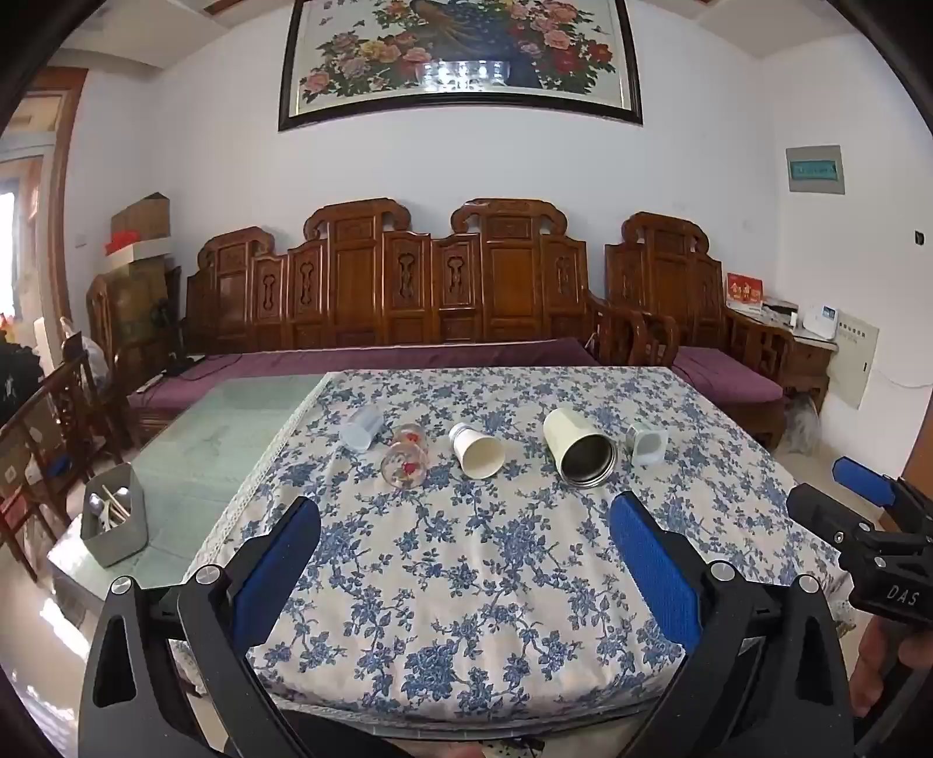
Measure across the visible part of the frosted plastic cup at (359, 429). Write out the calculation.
Real size ~ 9.0 cm
Endpoints: (348, 447), (375, 405)
Apparent size = sqrt((375 - 348)**2 + (447 - 405)**2) = 50 px
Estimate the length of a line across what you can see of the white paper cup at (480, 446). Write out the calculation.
Real size ~ 6.6 cm
Endpoints: (457, 457), (497, 439)
Apparent size = sqrt((497 - 457)**2 + (457 - 439)**2) = 44 px
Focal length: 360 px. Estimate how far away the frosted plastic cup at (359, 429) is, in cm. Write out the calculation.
Distance from the camera = focal length * real size / apparent size = 360 * 9.0 / 50 = 64.8 cm
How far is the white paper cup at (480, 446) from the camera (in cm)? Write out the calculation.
Distance from the camera = focal length * real size / apparent size = 360 * 6.6 / 44 = 54.0 cm
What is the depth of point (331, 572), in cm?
36.7
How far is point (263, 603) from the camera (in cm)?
6.6
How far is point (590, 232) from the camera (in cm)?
150.0
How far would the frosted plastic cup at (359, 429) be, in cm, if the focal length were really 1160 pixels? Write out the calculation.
Distance from the camera = focal length * real size / apparent size = 1160 * 9.0 / 50 = 208.8 cm
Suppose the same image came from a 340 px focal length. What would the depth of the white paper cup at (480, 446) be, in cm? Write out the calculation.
Distance from the camera = focal length * real size / apparent size = 340 * 6.6 / 44 = 51.0 cm
